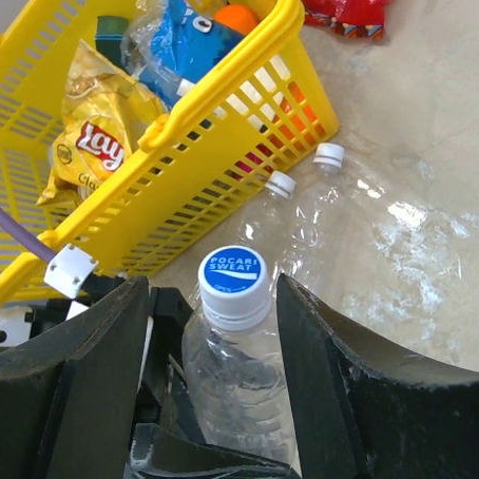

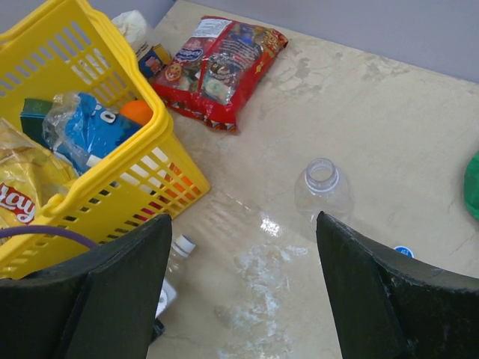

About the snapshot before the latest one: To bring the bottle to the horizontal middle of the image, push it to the left.
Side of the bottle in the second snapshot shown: right.
